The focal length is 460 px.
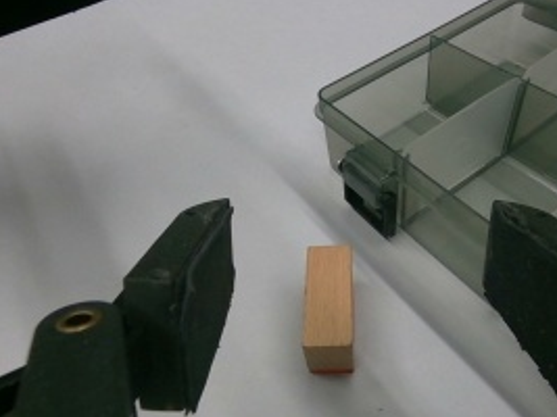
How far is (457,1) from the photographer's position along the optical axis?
28.9 cm

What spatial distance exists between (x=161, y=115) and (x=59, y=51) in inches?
4.99

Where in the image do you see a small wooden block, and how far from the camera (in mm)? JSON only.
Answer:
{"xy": [328, 307], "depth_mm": 138}

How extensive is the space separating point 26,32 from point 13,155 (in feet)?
0.50

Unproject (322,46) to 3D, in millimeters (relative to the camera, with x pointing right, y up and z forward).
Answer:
(28, 100, 278)

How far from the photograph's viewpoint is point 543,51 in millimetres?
217

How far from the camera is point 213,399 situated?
152mm

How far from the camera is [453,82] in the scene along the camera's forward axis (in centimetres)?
19.7

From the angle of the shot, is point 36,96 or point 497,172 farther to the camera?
point 36,96

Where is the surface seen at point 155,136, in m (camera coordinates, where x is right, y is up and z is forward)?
(-0.065, 0.039, 0.249)

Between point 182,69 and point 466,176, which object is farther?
point 182,69

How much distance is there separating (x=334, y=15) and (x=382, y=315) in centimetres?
22.0

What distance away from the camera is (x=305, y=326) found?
13.5 centimetres

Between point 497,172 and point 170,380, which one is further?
point 497,172

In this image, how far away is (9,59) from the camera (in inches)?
13.18

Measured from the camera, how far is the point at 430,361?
145 millimetres

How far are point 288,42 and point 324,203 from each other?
0.454ft

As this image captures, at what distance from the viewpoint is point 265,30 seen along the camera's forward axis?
30.3 centimetres

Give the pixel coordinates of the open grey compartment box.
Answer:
[370,119]
